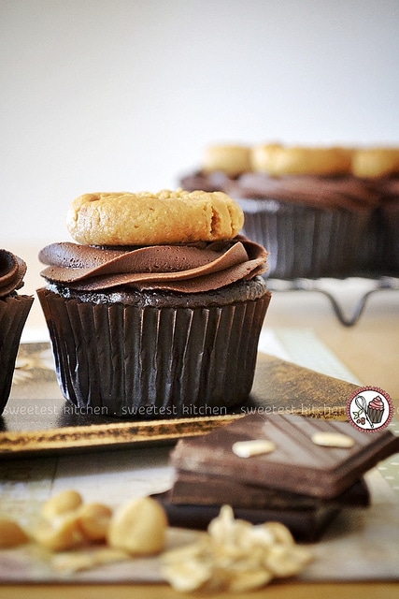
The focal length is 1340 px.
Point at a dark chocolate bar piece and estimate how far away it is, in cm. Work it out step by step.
Location: (255, 494)
Edge pixels: (171, 489), (369, 502)
Size in pixels = sqrt((369 - 171)^2 + (502 - 489)^2) = 198 px
Actual size: about 4.8 cm
Distance = focal length * actual size / size in pixels = 1340 * 4.8 / 198 = 32.5 cm
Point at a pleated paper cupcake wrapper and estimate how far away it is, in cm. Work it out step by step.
Location: (153, 355)
Edge pixels: (54, 351), (254, 360)
Size in pixels = sqrt((254 - 54)^2 + (360 - 351)^2) = 200 px
Actual size: about 5.9 cm
Distance = focal length * actual size / size in pixels = 1340 * 5.9 / 200 = 39.5 cm
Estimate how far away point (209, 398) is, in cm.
40.3
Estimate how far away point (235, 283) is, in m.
0.40
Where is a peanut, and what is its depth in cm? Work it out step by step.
Location: (138, 527)
Edge pixels: (108, 543), (164, 513)
Size in pixels = sqrt((164 - 108)^2 + (543 - 513)^2) = 64 px
Actual size: about 1.5 cm
Distance = focal length * actual size / size in pixels = 1340 * 1.5 / 64 = 31.4 cm
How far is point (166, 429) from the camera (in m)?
0.37
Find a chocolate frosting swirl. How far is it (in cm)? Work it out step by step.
Location: (153, 266)
Edge pixels: (41, 273), (265, 262)
Size in pixels = sqrt((265 - 41)^2 + (273 - 262)^2) = 224 px
Actual size: about 6.5 cm
Distance = focal length * actual size / size in pixels = 1340 * 6.5 / 224 = 38.9 cm
